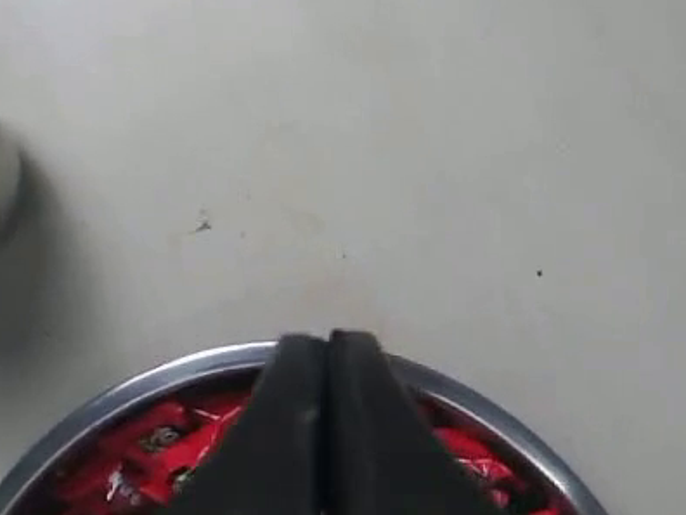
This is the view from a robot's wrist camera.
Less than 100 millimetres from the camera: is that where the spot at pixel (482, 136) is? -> no
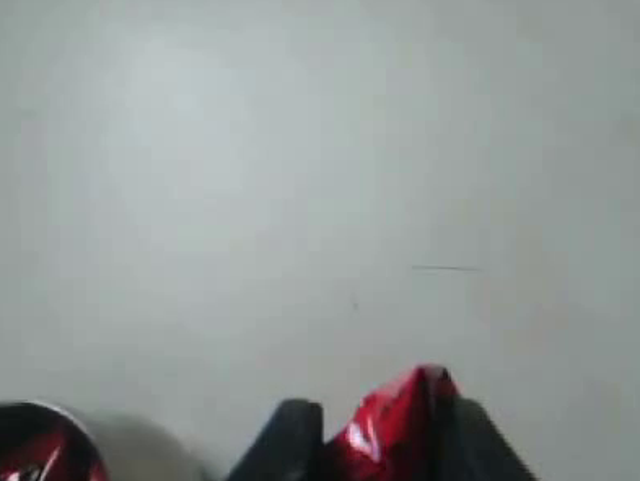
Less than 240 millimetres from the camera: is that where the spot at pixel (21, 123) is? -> no
